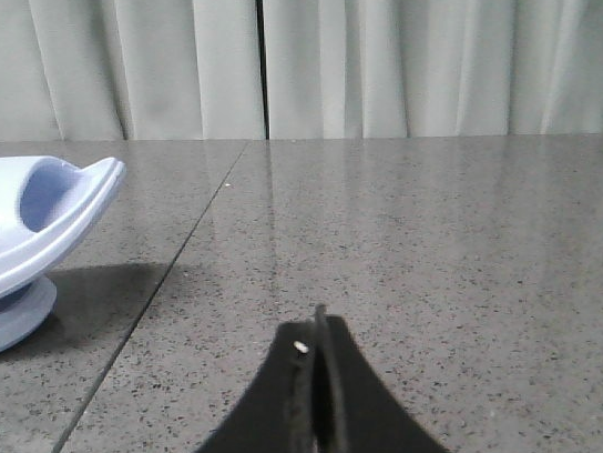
Please give distance of the point at <573, 401> from the point at <355, 415>. Answer in cm. Format: JSON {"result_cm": 21.6}
Is the point at <573, 401> further away from the camera than the point at <268, 310>? Format: JSON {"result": false}
From where this photo was taken, how far away is the point at <177, 113> (cm)? Format: JSON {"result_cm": 75.1}
How much is the distance from the point at <177, 113> to the point at <268, 310> (cm)? Format: JSON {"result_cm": 49.1}
I'd like to know the distance between the point at <194, 70> and the point at <9, 398>. Answer in cm. Format: JSON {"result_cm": 55.2}
is the point at <52, 162> further away than 70 centimetres from cam
Format: JSON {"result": false}
